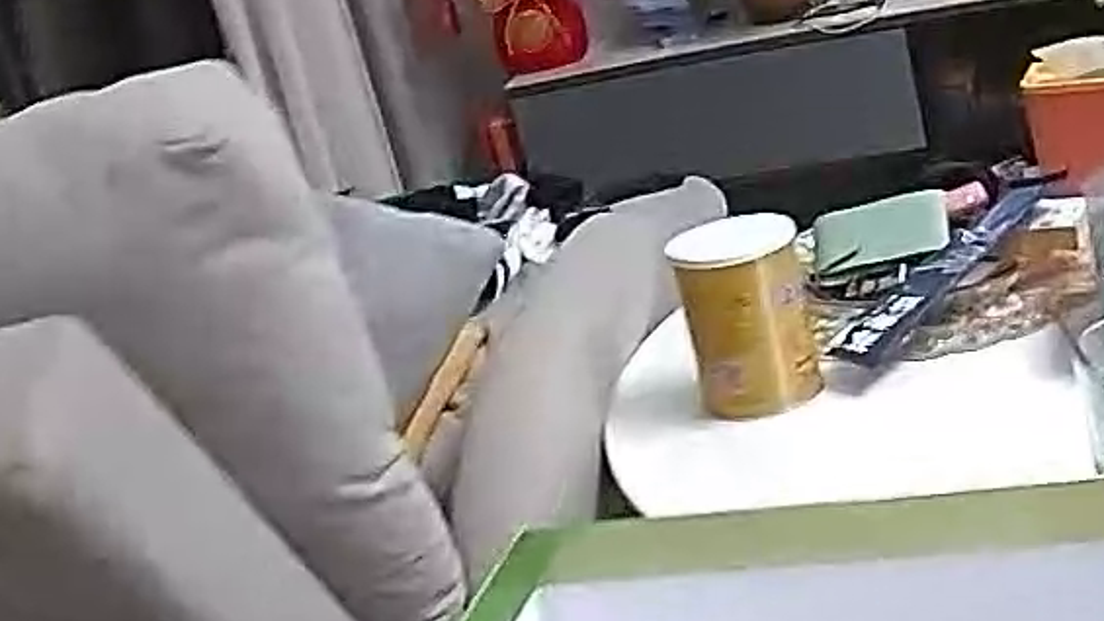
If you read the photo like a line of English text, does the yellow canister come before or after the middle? After.
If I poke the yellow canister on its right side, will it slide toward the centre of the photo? Yes.
